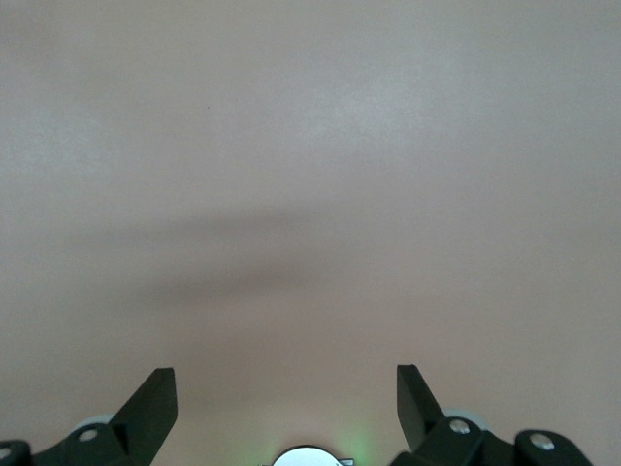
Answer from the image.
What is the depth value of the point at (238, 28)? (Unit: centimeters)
~56.5 cm
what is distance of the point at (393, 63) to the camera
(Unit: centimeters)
~57.6 cm
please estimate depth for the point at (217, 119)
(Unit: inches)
~23.3 in
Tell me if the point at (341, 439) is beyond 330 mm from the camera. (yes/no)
yes
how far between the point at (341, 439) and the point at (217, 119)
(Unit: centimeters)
~62.1 cm
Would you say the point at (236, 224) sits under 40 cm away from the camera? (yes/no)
no
